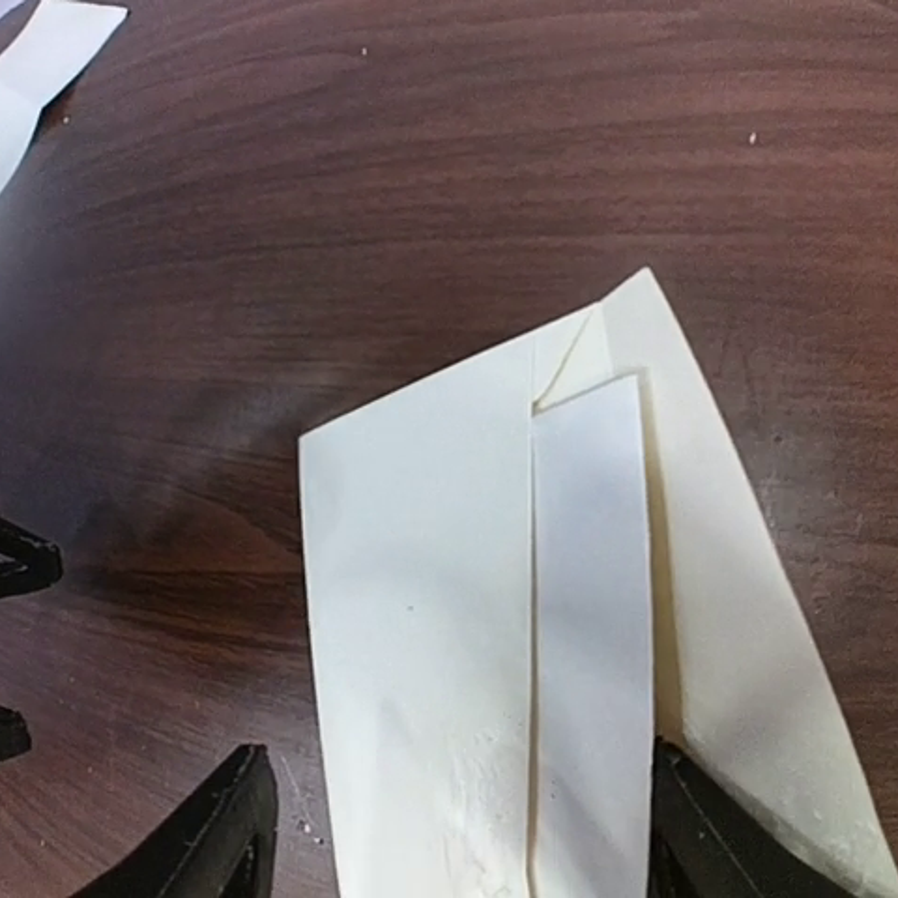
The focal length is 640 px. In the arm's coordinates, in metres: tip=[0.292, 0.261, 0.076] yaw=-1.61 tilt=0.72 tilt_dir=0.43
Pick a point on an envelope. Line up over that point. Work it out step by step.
Envelope: pixel (541, 560)
Going straight down, the gripper lands at: (509, 741)
Error right in the image ≈ 0.009 m
Error up in the image ≈ 0.037 m
Image right, in the arm's axes = (cos(yaw), sin(yaw)) = (cos(-1.61), sin(-1.61)) = (-0.039, -0.999)
Image up, in the arm's axes = (-sin(yaw), cos(yaw)) = (0.999, -0.039)
Move = error right × image right + error up × image up = 0.009 × (-0.039, -0.999) + 0.037 × (0.999, -0.039) = (0.037, -0.010) m
Goal = tip + move = (0.292, 0.261) + (0.037, -0.010) = (0.329, 0.251) m
Distance to move = √(0.037² + (-0.010)²) = 0.038 m
Lined up before moving (within 0.02 m)? 0.038 ≥ 0.02, so no
